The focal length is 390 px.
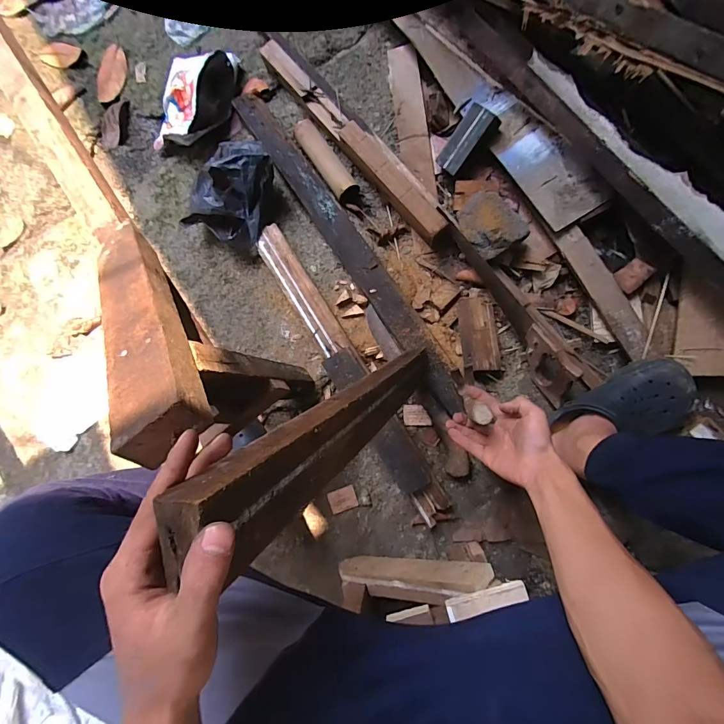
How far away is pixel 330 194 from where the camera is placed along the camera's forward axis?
770 millimetres

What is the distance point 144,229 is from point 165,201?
77 mm

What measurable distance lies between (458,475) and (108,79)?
3.821 ft

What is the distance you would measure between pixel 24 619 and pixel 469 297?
742 mm

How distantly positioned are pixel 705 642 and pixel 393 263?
67.1 cm

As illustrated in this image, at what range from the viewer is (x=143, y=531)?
224mm

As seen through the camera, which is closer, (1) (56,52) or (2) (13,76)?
(2) (13,76)

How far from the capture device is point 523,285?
29.32 inches

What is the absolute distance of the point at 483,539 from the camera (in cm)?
71.6

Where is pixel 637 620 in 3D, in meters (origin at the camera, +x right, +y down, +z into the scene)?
(0.218, 0.204, 0.307)

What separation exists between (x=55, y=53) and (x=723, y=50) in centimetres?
129.1

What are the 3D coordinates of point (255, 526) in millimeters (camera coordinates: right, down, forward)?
(-69, 107, 252)

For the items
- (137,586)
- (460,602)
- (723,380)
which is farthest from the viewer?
(723,380)

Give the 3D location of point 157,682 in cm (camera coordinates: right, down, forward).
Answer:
(-10.6, 16.6, 20.1)

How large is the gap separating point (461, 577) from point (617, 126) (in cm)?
72.3

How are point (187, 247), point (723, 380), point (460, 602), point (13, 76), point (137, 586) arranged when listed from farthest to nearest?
point (187, 247) > point (723, 380) > point (13, 76) > point (460, 602) > point (137, 586)

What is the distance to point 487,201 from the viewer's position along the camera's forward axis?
2.210 feet

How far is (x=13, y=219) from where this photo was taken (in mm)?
890

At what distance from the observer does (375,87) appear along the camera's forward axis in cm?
82.0

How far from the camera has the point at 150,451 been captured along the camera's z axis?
10.66 inches

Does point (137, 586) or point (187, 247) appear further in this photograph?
point (187, 247)

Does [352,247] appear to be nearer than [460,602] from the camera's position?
No

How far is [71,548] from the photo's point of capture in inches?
12.88
